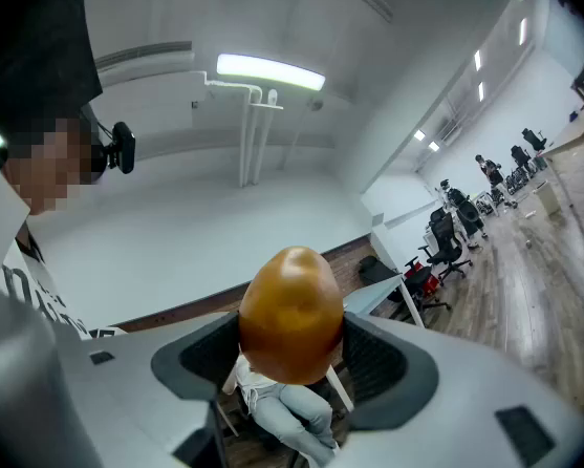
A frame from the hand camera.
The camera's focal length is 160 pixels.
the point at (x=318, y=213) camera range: 242 centimetres
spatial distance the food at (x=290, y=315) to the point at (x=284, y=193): 241 centimetres
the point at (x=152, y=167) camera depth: 149 centimetres
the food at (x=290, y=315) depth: 8 centimetres
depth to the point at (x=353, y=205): 277 centimetres
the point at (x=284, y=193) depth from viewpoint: 239 centimetres
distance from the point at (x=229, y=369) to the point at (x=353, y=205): 301 centimetres
